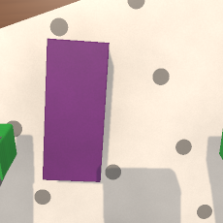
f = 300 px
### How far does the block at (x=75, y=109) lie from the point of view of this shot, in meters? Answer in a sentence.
Looking through the camera, the block at (x=75, y=109) is about 0.139 m away.

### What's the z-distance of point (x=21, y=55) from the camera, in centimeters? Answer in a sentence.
Relative to the camera, point (x=21, y=55) sits at a depth of 16.7 cm.

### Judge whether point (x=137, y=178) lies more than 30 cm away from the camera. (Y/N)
N

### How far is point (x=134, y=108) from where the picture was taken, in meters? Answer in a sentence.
Relative to the camera, point (x=134, y=108) sits at a depth of 0.175 m.

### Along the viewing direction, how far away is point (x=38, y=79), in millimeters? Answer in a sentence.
The z-distance from the camera to point (x=38, y=79) is 170 mm.

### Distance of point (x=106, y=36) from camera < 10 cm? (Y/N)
N

